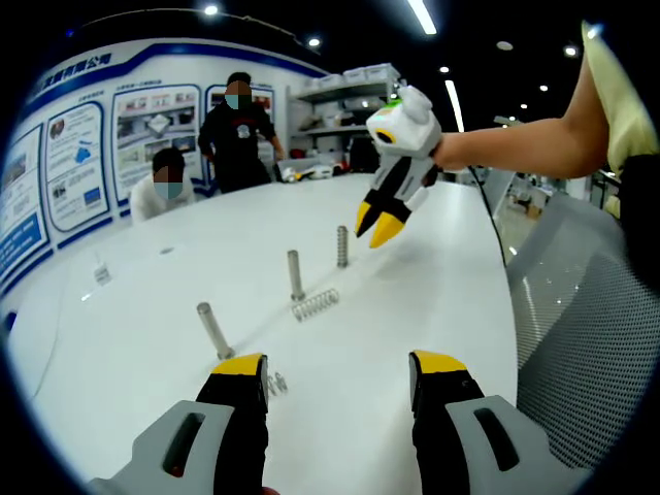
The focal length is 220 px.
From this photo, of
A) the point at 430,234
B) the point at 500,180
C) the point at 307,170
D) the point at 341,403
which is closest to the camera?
the point at 341,403

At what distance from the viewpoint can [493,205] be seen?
881 millimetres

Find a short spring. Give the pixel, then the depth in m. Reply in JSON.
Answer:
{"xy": [275, 385], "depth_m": 0.144}

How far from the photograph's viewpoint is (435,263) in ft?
1.024

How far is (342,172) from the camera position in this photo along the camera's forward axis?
4.899ft

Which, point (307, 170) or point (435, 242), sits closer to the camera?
point (435, 242)

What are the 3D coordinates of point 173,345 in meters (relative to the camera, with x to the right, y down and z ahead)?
(-0.164, 0.095, 0.164)

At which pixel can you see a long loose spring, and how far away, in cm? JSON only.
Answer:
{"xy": [315, 303], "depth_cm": 23.7}

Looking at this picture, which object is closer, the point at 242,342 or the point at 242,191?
the point at 242,342

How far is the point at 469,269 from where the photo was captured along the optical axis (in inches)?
11.47

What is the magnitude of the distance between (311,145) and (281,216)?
2.836 m

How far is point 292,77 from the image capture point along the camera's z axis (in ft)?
7.451

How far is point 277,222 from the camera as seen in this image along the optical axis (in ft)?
1.701

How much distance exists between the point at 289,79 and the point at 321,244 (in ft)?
10.039

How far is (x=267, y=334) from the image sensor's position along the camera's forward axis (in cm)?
19.4

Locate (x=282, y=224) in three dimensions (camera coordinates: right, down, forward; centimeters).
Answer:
(-12.2, -6.7, 49.8)

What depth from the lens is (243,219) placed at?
0.562 m

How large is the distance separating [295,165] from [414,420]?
148.5cm

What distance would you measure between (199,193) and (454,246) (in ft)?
7.536
